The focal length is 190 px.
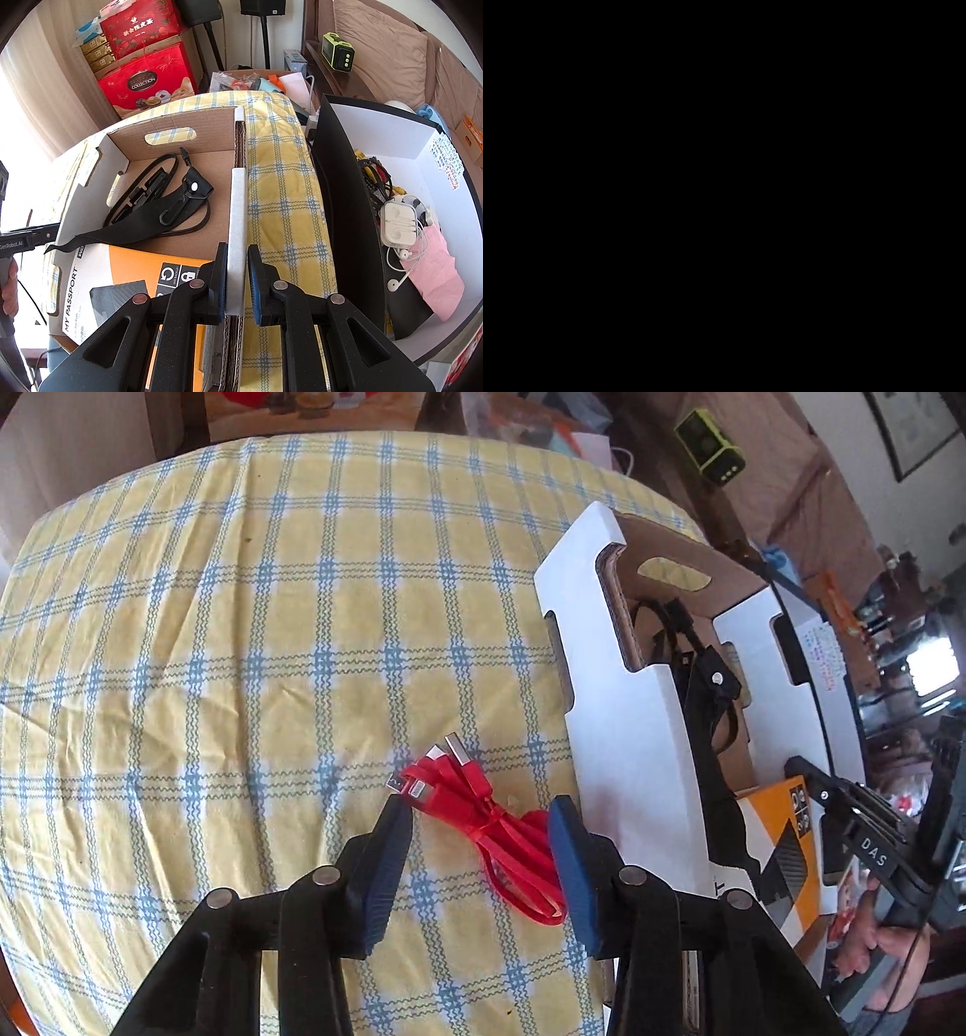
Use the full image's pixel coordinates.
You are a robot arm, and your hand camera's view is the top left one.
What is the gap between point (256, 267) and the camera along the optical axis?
3.55 inches

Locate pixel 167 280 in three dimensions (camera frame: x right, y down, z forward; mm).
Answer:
(-44, 51, 104)

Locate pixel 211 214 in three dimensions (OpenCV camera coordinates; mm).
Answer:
(-24, 13, 176)

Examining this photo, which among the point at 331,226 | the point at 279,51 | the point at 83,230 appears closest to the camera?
the point at 83,230

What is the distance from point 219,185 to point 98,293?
15.4 cm

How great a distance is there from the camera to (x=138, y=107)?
0.563 m

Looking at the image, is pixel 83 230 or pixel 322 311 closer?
pixel 322 311

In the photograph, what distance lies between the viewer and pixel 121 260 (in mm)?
114

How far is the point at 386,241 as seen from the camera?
171 mm

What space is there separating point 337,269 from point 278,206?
99 mm

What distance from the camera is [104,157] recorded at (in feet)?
0.604

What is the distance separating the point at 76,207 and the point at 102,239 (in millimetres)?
57

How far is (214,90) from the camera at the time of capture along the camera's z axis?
0.534 meters

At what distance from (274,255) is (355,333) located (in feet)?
0.346

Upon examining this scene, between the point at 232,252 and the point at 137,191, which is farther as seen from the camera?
the point at 137,191

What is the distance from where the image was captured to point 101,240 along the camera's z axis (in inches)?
5.07

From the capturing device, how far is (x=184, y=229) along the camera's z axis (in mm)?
168
